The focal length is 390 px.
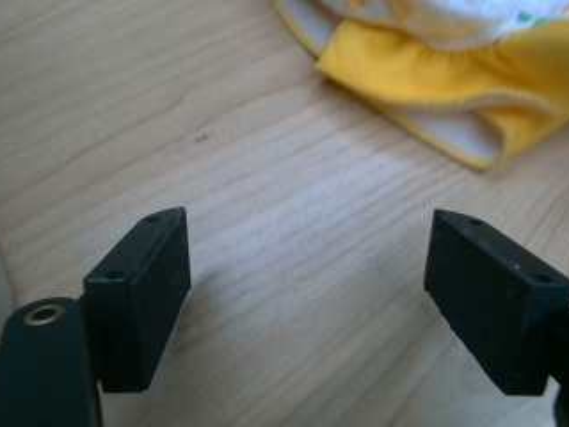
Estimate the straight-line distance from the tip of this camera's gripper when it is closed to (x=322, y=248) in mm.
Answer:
6

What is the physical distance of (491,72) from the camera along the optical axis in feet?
0.434

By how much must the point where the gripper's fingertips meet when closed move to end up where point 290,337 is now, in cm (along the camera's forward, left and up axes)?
(-1.1, 0.4, -2.5)

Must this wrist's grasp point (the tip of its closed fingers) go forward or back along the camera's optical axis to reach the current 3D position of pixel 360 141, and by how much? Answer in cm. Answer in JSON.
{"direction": "forward", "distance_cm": 2.1}

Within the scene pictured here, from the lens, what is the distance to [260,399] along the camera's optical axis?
0.096 meters

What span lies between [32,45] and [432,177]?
0.166m

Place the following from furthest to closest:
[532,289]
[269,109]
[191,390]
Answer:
[269,109] > [191,390] > [532,289]

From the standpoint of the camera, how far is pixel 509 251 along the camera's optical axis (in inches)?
2.86

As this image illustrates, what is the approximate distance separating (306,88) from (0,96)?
116 millimetres

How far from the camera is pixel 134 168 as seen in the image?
0.419 feet

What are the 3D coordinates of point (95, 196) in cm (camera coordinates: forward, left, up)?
(12.2, 6.1, 0.5)

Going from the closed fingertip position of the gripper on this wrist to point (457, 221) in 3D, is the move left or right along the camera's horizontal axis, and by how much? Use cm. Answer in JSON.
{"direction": "right", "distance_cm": 3.2}

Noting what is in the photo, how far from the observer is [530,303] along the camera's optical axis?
63mm

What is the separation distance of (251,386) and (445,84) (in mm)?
115

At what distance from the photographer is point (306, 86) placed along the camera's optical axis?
0.148 metres

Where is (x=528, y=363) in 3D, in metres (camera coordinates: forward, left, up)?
(0.066, -0.041, -0.026)

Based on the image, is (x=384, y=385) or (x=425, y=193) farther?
(x=425, y=193)

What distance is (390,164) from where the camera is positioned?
131 mm

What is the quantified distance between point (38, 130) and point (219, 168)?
0.068 m

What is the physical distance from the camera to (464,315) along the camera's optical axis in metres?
0.081

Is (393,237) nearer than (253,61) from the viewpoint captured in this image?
Yes

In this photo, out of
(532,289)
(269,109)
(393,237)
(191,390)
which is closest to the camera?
(532,289)

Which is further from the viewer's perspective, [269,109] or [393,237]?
[269,109]

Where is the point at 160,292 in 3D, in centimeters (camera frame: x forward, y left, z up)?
(7.5, 2.4, -1.5)

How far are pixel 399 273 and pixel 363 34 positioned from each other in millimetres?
85

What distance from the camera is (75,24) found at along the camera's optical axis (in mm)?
163

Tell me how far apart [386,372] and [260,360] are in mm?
33
